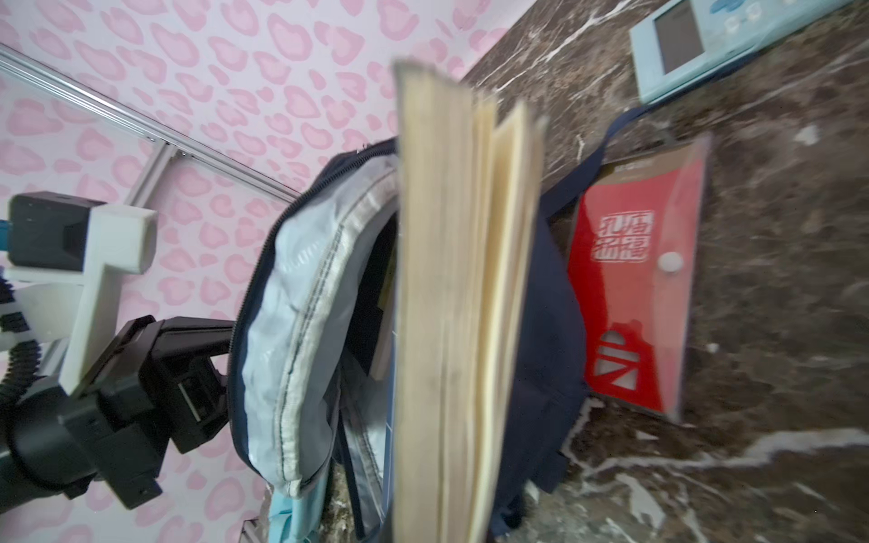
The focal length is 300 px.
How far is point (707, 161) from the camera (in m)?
0.196
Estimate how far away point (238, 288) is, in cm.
75.7
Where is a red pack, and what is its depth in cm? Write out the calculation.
Location: (630, 302)
Endpoints: (616, 399), (645, 155)
Span in pixels = sqrt((645 - 616)**2 + (399 - 155)**2) = 246 px
True span ~ 16.3 cm
Depth = focal length * true span / span in pixels = 300 * 16.3 / 246 = 19.9 cm
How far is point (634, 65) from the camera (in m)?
0.264
